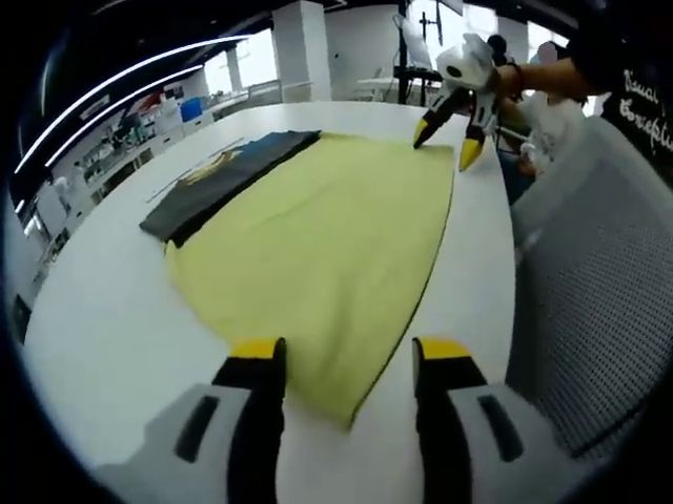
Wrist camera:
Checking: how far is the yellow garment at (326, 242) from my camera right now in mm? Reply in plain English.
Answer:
191mm.
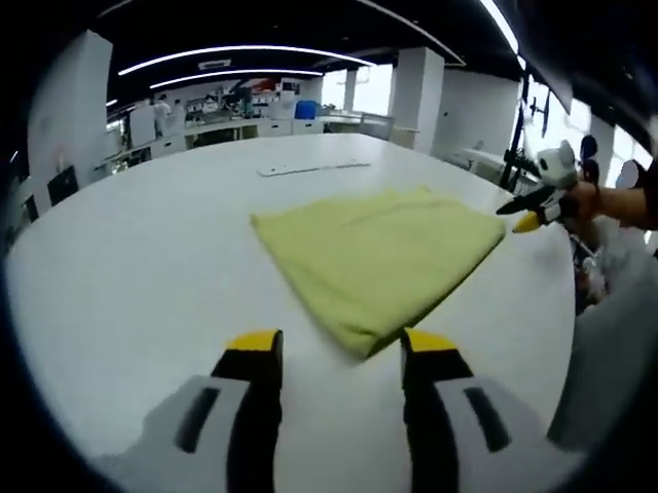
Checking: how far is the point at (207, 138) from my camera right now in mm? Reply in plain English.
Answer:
2478mm.
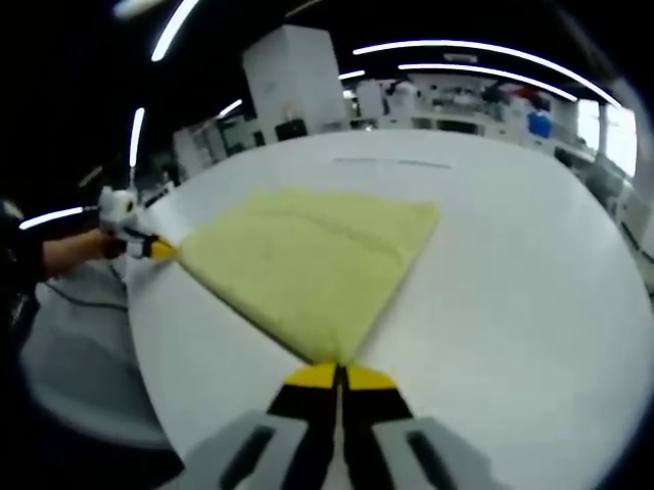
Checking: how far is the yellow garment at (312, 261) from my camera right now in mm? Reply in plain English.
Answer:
193mm.
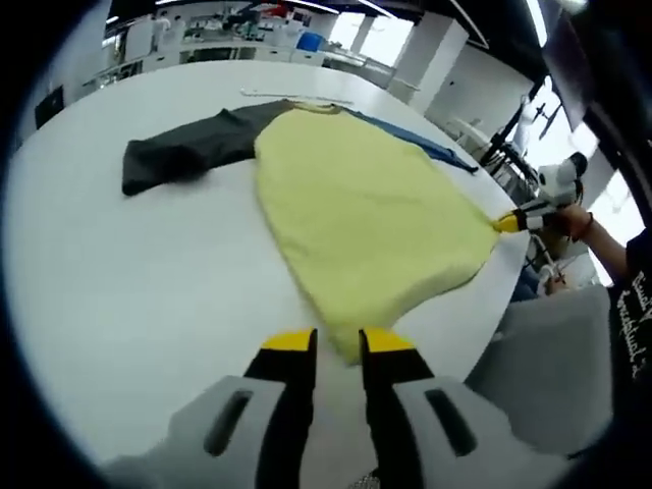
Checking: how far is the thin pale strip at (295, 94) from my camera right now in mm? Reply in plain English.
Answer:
427mm.
